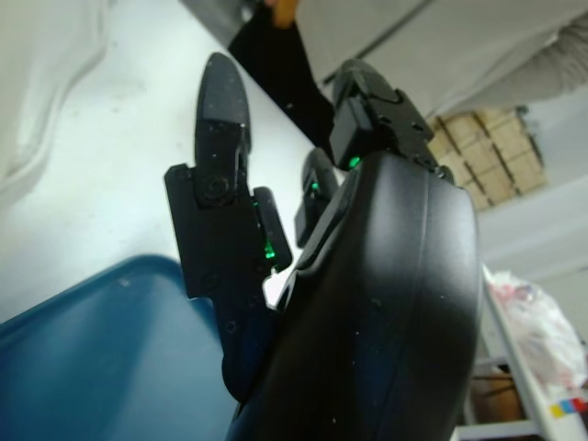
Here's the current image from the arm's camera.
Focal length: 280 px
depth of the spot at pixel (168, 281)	191 mm
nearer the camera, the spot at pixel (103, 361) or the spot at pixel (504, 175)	the spot at pixel (103, 361)
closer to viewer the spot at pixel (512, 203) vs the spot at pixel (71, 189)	the spot at pixel (71, 189)
